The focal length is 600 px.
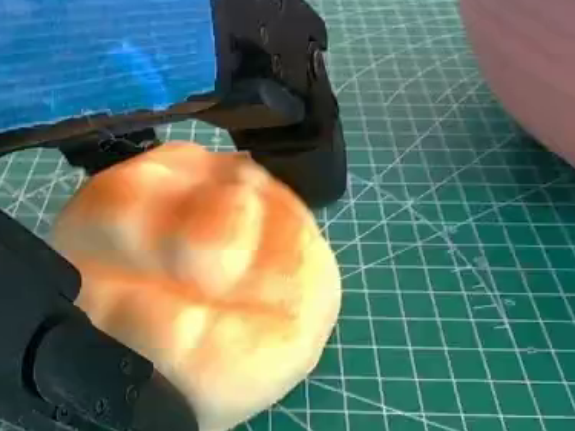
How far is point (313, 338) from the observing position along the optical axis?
13.6 centimetres

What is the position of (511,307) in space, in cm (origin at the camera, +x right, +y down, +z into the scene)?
(6.3, 2.6, 17.8)

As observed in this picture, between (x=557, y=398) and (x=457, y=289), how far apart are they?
0.038m

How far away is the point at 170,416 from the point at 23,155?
0.463 ft

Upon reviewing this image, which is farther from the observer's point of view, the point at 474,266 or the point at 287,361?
the point at 474,266

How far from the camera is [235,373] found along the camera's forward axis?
0.399ft

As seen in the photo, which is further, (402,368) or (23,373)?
(402,368)

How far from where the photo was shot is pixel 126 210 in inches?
4.88

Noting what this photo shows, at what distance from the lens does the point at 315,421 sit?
0.149m

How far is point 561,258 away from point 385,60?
120 millimetres

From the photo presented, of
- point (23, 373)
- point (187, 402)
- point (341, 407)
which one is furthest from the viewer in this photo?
point (341, 407)

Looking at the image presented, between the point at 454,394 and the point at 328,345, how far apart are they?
0.033m

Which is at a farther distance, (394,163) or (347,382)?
(394,163)

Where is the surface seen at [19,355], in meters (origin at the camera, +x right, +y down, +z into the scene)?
(-0.038, 0.020, 0.082)

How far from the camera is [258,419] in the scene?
14.8cm

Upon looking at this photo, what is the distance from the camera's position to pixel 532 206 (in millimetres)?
209

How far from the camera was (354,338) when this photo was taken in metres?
0.167

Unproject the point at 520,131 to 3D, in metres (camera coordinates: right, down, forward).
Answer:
(0.088, -0.032, 0.238)

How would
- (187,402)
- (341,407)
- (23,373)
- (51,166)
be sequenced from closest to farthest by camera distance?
1. (23,373)
2. (187,402)
3. (341,407)
4. (51,166)

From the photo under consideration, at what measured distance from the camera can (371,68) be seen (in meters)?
0.265

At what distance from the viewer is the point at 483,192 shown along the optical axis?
0.696 feet

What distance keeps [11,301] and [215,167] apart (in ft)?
0.210

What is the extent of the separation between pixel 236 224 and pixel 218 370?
3.0 centimetres
